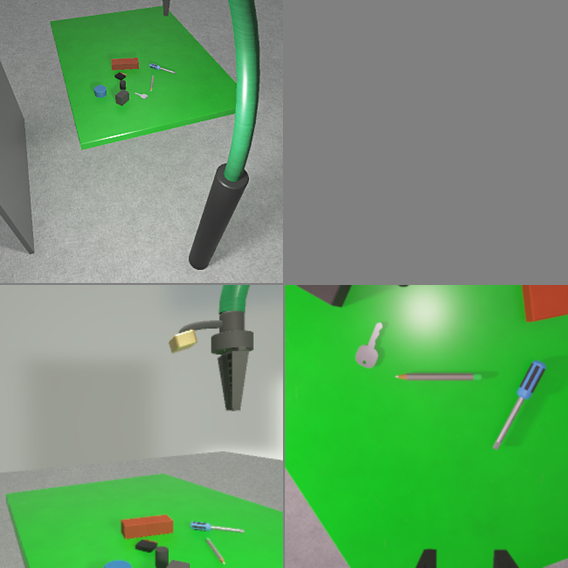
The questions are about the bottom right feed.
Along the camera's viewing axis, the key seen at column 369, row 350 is 37.3 cm out.
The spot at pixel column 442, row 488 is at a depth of 42.8 cm.
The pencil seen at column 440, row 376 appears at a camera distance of 37.5 cm.
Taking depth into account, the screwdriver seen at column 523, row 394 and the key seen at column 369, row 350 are 18.4 cm apart.
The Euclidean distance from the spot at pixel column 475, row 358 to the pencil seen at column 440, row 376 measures 4.6 cm.
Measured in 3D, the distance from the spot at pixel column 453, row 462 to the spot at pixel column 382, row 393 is 12.5 cm.
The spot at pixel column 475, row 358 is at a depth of 37.6 cm.
